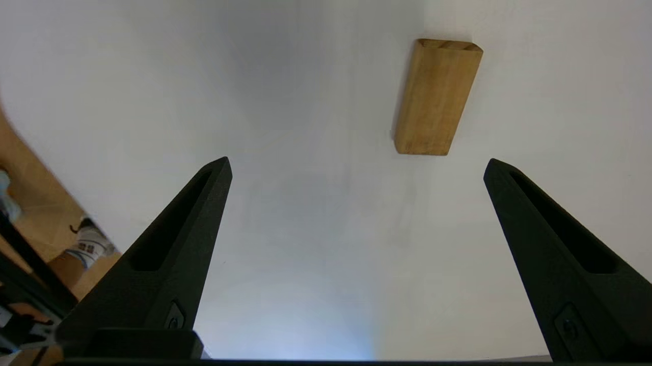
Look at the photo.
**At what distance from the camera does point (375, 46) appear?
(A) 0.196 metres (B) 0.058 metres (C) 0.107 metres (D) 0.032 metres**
A

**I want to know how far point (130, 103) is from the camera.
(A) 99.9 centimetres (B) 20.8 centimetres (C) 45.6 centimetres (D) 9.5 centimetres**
B

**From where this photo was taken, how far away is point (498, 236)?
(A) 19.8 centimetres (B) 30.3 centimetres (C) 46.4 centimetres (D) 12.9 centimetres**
B

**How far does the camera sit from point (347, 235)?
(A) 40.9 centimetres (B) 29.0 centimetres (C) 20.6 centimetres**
B

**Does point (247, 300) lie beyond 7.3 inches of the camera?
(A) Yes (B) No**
A

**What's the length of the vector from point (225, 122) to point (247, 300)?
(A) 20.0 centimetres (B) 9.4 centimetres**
A

